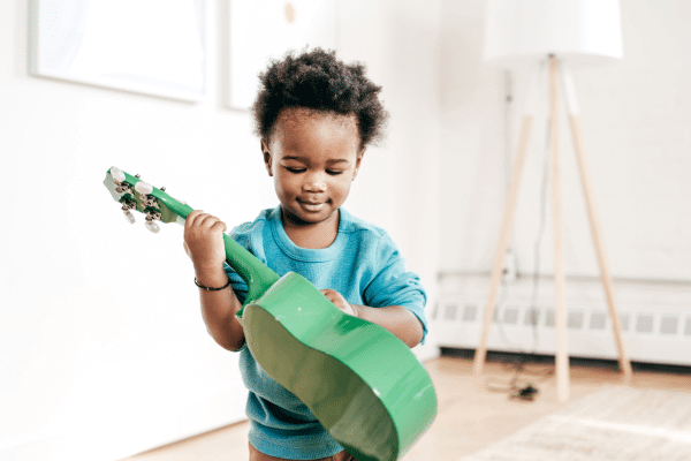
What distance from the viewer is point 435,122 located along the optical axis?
2936mm

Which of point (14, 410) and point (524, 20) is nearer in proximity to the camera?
point (14, 410)

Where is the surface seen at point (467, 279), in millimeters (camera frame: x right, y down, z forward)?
(534, 215, 2926)

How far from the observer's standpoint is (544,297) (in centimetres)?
276

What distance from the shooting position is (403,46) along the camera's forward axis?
2672 millimetres

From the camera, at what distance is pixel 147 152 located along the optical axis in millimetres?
1647

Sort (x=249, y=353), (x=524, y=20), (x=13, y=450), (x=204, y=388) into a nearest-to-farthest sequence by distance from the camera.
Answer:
(x=249, y=353)
(x=13, y=450)
(x=204, y=388)
(x=524, y=20)

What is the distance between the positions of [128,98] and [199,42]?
0.87 ft

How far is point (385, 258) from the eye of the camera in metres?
0.89

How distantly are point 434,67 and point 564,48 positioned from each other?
0.88 meters

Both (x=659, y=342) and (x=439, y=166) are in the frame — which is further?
(x=439, y=166)

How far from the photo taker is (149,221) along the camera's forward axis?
81cm

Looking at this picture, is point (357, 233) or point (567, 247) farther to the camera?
point (567, 247)

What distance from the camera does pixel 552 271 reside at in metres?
2.76

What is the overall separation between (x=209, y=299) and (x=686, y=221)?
2.28m

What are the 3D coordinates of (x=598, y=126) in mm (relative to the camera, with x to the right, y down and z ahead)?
(1010, -417, 2662)

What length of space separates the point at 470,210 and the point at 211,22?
59.9 inches

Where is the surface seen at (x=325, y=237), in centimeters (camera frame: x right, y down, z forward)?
(-3, 1, 88)

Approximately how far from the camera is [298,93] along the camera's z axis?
814mm

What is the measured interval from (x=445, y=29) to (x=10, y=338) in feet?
7.35

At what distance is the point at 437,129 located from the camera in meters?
2.95

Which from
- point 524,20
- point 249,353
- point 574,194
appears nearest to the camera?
point 249,353

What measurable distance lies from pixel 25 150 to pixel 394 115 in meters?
1.51
